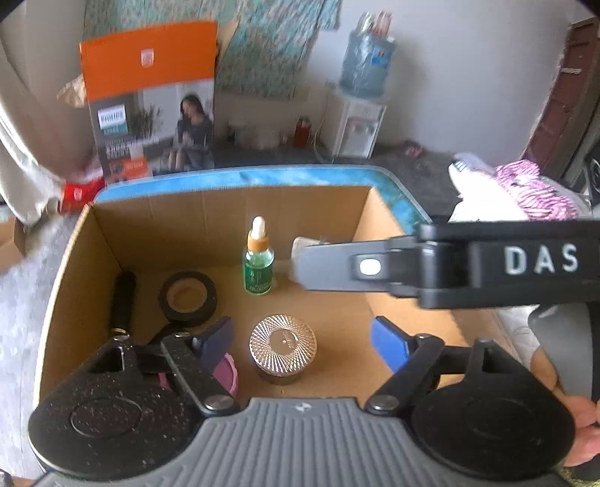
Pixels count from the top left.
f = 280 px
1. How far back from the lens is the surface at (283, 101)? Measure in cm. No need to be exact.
Roughly 147 cm.
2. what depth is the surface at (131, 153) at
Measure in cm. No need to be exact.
I'd estimate 83 cm.
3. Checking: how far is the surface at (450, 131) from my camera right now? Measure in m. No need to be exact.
Approximately 1.82 m.
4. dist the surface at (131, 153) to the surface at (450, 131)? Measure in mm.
I'd say 2145 mm.
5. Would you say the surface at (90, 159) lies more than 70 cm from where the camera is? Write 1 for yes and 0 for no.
1
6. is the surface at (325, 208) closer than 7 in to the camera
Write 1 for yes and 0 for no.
0
